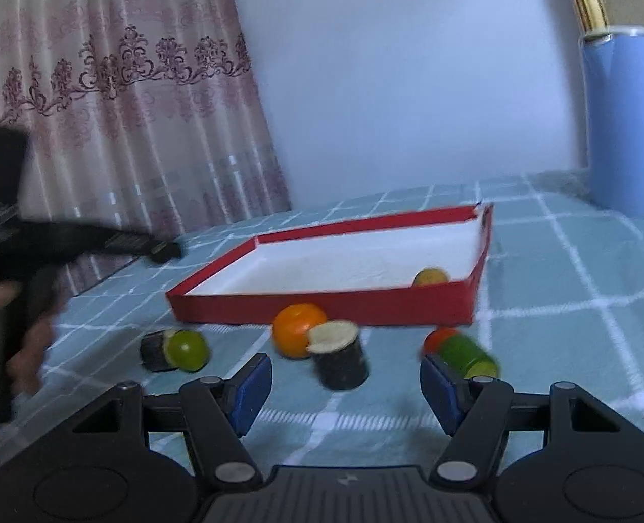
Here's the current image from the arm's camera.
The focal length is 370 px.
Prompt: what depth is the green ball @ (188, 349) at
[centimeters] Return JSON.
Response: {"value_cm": 28.8}

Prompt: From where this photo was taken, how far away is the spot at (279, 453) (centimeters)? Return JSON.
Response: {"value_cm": 18.7}

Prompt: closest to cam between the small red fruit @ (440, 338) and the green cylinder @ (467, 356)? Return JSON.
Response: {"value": "green cylinder"}

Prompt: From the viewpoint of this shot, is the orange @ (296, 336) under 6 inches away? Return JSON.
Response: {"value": false}

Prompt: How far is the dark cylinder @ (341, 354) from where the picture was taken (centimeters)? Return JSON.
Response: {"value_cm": 21.7}

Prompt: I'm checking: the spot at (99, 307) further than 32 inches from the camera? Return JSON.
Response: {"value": false}

